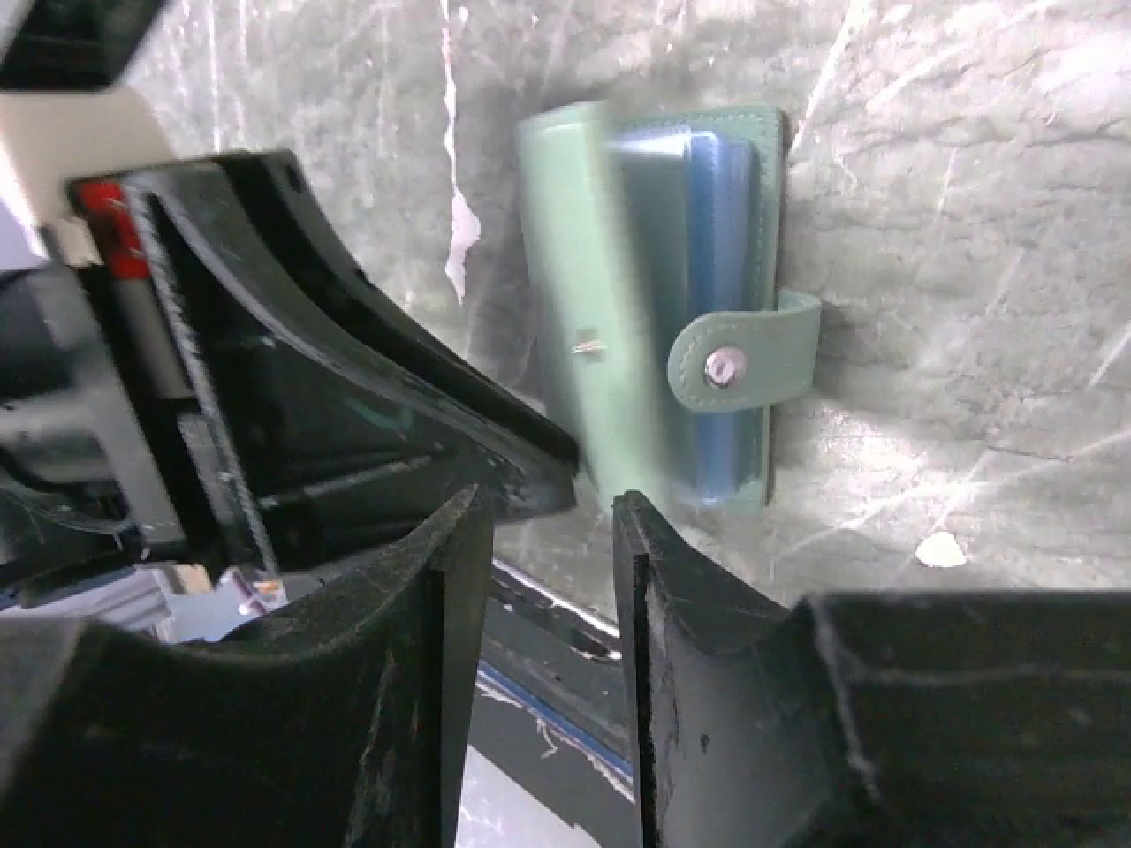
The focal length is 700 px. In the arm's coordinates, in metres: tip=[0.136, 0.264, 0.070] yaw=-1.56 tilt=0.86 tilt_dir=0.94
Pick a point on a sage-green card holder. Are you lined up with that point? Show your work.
Sage-green card holder: at (645, 301)
Spot straight below the gripper: (679, 437)
Gap right in the image ≈ -0.011 m
Gap up in the image ≈ 0.034 m
Image right, in the arm's axes = (cos(yaw), sin(yaw)) = (cos(-1.56), sin(-1.56)) = (0.011, -1.000)
Image up, in the arm's axes = (-sin(yaw), cos(yaw)) = (1.000, 0.011)
Move = gap right * image right + gap up * image up = -0.011 * (0.011, -1.000) + 0.034 * (1.000, 0.011) = (0.034, 0.011) m
New position = tip + move = (0.136, 0.264) + (0.034, 0.011) = (0.170, 0.275) m
Distance to move = sqrt(0.034^2 + 0.011^2) = 0.036 m
Lined up (within 0.02 m)? 0.036 >= 0.02, so no
